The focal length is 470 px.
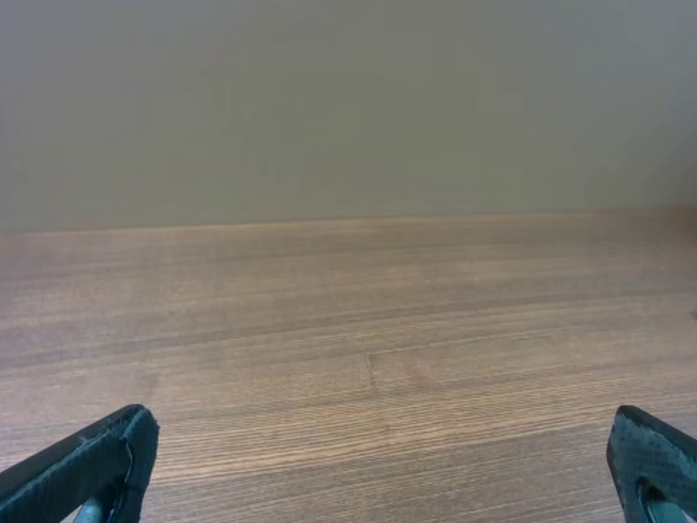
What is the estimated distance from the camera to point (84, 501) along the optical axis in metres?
0.08

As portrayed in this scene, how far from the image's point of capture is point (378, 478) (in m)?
0.29

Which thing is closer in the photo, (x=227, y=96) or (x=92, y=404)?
(x=92, y=404)

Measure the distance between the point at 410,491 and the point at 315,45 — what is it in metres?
0.46

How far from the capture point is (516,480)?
0.29 metres

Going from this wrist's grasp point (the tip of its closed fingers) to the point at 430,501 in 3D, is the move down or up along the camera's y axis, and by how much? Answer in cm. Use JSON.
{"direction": "down", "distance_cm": 10.9}

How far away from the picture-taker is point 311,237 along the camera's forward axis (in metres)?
0.59

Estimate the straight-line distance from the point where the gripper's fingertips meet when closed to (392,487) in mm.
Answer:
217

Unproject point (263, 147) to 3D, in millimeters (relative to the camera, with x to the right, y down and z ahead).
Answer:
(-100, -137, 576)

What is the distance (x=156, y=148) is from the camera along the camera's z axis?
1.835 ft

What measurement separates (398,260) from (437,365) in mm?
179

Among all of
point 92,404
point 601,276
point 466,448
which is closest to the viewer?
point 466,448

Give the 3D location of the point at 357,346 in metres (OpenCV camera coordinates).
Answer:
(0.009, 0.072, 0.402)

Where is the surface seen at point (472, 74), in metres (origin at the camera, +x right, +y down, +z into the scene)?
(0.152, -0.228, 0.566)

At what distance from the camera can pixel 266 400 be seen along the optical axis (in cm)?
34.8

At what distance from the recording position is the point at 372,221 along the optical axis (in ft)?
2.07

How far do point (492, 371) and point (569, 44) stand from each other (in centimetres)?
43.5

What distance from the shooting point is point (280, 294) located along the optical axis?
47.3 cm

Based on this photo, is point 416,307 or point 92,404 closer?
point 92,404

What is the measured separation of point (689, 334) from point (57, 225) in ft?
2.29

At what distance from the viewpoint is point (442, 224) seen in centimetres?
62.8

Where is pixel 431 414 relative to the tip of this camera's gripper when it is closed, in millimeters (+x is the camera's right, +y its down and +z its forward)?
(54, 76, 239)

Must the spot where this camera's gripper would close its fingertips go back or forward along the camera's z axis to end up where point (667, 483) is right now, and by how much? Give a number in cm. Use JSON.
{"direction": "back", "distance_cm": 2.3}

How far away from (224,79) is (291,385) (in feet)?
1.16

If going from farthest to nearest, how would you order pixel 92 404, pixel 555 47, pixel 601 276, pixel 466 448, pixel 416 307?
pixel 555 47
pixel 601 276
pixel 416 307
pixel 92 404
pixel 466 448

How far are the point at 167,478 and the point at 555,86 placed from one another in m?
0.60

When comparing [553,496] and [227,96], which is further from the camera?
[227,96]
